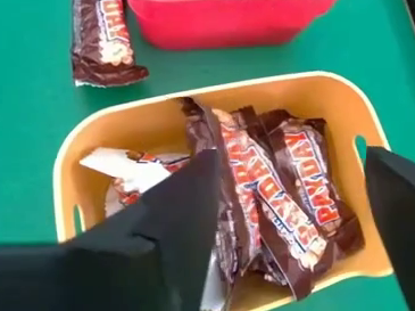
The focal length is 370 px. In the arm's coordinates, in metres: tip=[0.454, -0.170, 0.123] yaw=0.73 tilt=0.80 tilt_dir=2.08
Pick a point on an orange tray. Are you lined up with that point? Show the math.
Orange tray: at (76, 171)
Spot straight below the gripper: (245, 207)
Offset right in the picture ≈ -0.077 m
Offset up in the picture ≈ 0.013 m
Picture right, in the arm's axes = (cos(yaw), sin(yaw)) = (cos(0.73), sin(0.73)) = (0.745, 0.667)
Picture up, in the arm's axes = (-sin(yaw), cos(yaw)) = (-0.667, 0.745)
Move = offset right × picture right + offset up × picture up = -0.077 × (0.745, 0.667) + 0.013 × (-0.667, 0.745) = (-0.066, -0.042) m
Target = tip + move = (0.454, -0.170) + (-0.066, -0.042) = (0.388, -0.212) m
Length of the move = √((-0.066)² + (-0.042)²) = 0.078 m
Lined up (within 0.02 m)? 0.078 ≥ 0.02, so no
